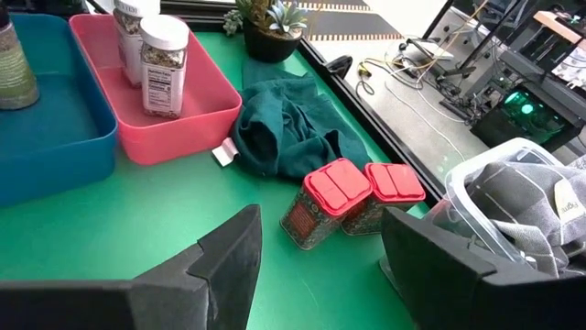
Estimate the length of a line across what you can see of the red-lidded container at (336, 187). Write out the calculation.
True size ≈ 9.9 cm
Opposite edges: (289, 234), (355, 168)
Size in pixels = √((355 - 289)² + (234 - 168)²) = 93 px
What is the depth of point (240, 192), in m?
0.34
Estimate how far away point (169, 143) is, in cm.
30.7
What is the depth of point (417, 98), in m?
2.51
